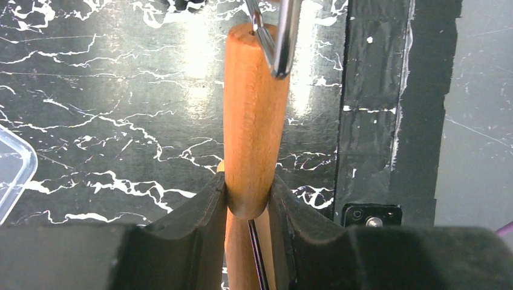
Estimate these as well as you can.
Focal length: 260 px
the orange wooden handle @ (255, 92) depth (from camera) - 3 inches
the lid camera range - 11 inches
